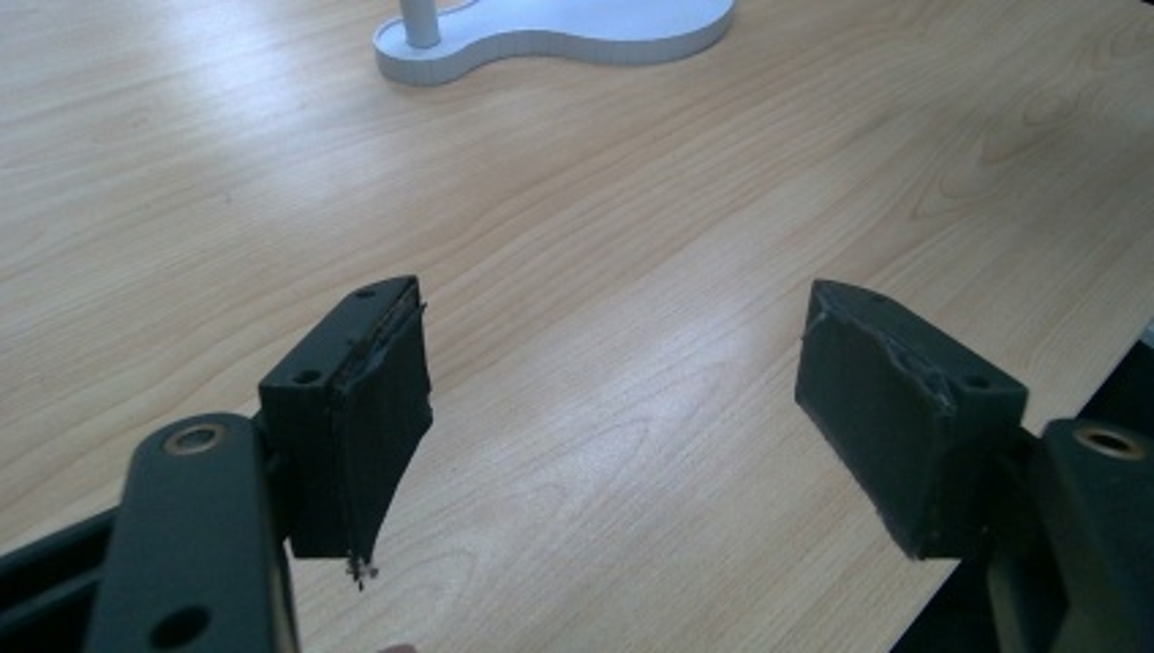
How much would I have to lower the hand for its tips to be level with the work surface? 0.109 metres.
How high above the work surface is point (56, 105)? 0.000 metres.
